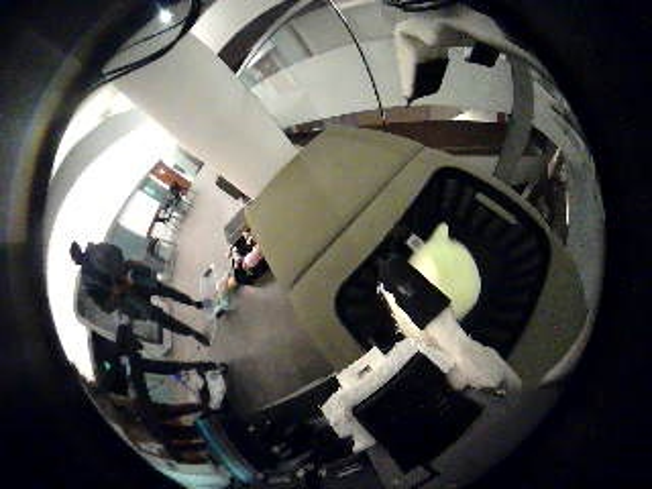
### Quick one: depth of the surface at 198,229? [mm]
Approximately 2776 mm.

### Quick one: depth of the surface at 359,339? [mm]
Approximately 223 mm.

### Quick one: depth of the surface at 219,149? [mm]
Approximately 747 mm.

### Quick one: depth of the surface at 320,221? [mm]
Approximately 538 mm.

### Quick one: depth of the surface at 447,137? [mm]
Approximately 2804 mm.

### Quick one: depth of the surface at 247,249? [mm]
Approximately 1250 mm.

